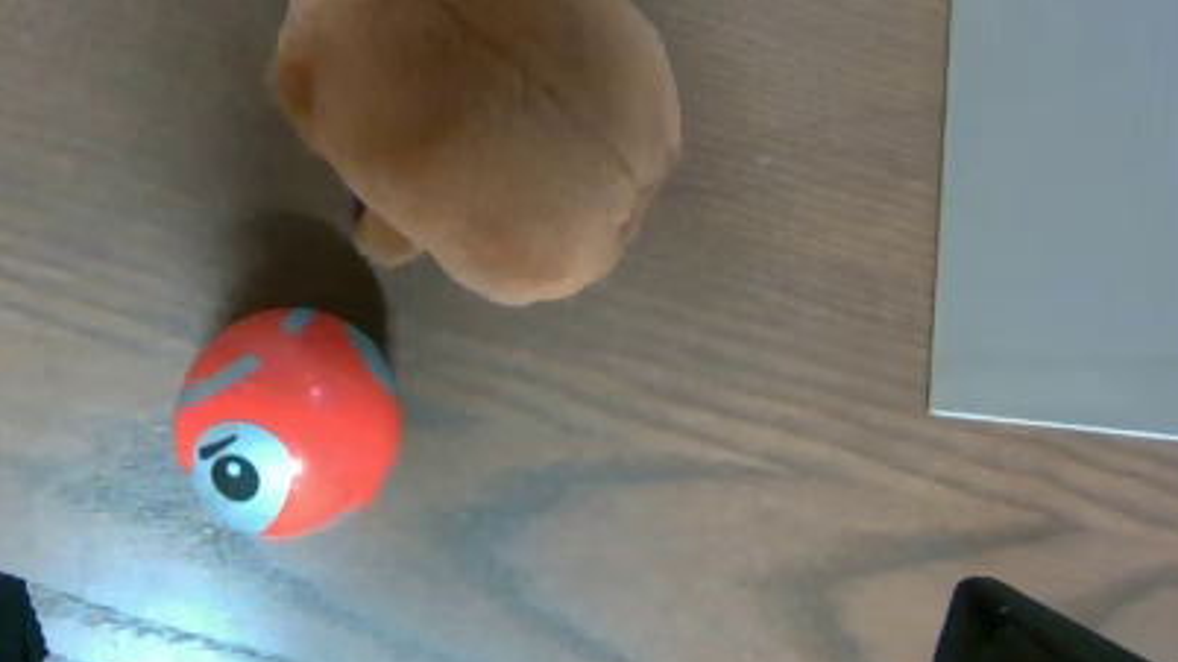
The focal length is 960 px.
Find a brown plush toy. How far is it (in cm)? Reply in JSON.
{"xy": [476, 80], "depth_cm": 21.6}
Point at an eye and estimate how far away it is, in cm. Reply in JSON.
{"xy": [241, 455], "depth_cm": 22.3}
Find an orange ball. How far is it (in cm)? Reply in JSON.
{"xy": [285, 417], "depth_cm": 22.3}
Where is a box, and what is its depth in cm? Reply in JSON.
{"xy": [1158, 309], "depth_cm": 22.8}
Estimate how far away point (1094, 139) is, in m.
0.254
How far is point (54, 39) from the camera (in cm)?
27.6
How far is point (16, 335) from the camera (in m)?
0.269
